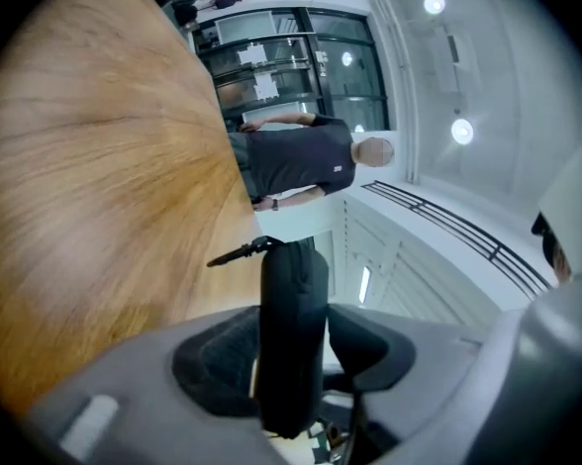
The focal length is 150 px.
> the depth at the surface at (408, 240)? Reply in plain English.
The camera is 5 feet from the surface at (408, 240).
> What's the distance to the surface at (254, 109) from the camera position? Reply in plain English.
8 feet or so.
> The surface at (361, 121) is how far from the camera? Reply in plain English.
The surface at (361, 121) sits about 9 feet away.
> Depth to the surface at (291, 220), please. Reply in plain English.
About 11 feet from the camera.
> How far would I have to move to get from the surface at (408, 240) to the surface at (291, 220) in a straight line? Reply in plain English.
Around 8 feet, point to point.
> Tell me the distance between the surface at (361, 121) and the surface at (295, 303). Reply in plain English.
About 13 feet.
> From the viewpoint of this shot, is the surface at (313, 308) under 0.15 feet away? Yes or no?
No.
